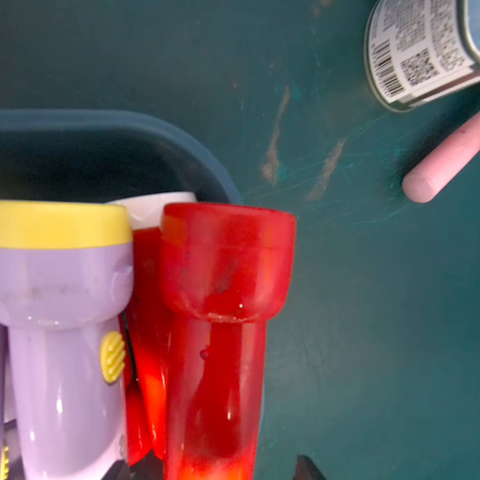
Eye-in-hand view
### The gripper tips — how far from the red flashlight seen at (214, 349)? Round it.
It measures 3 centimeters.

